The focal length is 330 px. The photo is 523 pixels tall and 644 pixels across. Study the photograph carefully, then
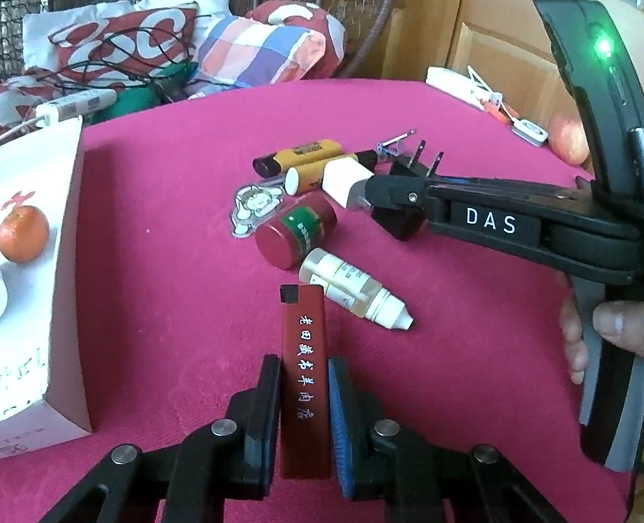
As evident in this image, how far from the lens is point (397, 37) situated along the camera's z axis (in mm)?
630

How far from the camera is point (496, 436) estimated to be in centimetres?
12.5

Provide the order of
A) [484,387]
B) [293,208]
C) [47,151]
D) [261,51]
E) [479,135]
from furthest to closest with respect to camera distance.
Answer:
[261,51], [479,135], [47,151], [293,208], [484,387]

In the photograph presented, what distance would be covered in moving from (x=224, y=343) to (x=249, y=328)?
0.015 meters

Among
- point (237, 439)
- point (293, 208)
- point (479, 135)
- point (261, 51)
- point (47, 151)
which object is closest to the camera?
point (237, 439)

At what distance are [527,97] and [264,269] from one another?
62.8cm

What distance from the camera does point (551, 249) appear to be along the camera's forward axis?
8.5 centimetres

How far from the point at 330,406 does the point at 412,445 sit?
3.9 centimetres

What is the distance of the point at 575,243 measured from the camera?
0.252 ft

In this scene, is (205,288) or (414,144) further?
(414,144)

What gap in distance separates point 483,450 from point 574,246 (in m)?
0.064

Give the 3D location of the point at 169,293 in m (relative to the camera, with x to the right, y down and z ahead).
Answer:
(-0.081, 0.016, 0.161)

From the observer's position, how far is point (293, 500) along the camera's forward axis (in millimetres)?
100

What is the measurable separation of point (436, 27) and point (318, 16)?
1.002 feet

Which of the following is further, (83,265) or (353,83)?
(353,83)

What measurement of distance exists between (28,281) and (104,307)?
0.069m

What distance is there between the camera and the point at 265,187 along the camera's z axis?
8.38 inches

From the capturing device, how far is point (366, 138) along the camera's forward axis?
32.6 centimetres

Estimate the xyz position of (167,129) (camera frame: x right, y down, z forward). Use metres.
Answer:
(-0.162, -0.145, 0.303)

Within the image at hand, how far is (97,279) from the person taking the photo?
159mm

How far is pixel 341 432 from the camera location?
3.06 inches

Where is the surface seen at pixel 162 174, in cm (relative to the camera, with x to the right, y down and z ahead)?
(-13.0, -7.4, 24.0)
